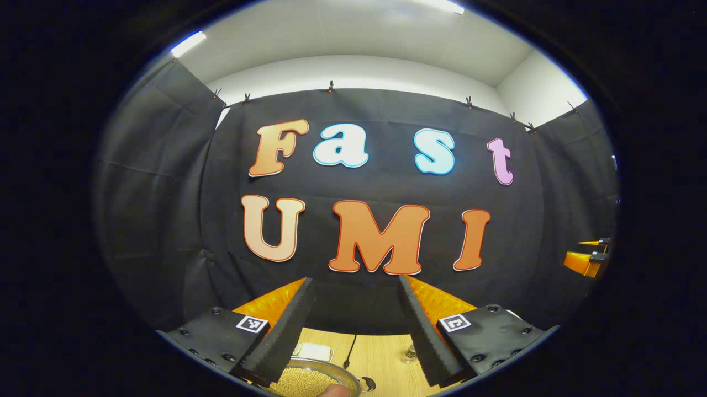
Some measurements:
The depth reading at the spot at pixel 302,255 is 26.8in.
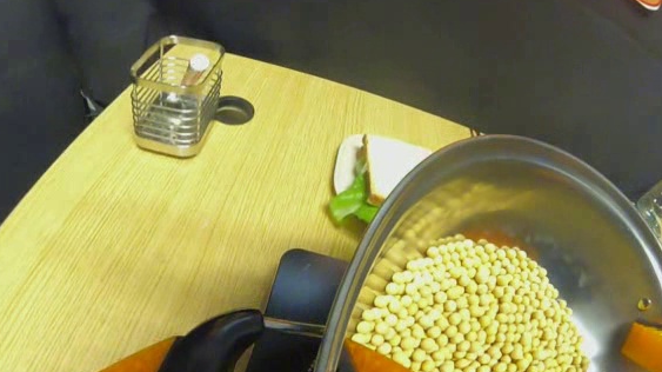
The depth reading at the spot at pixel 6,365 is 6.9in.
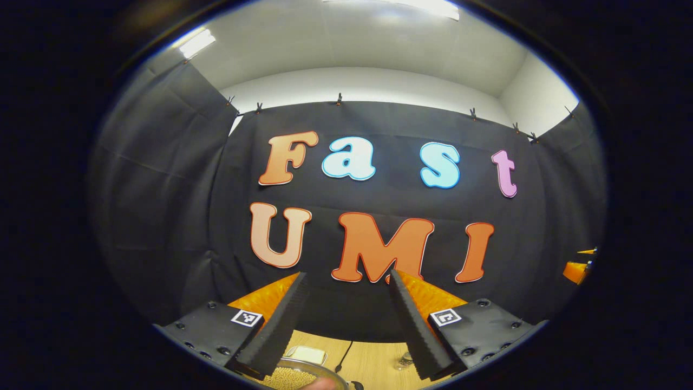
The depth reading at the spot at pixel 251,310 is 2.8in.
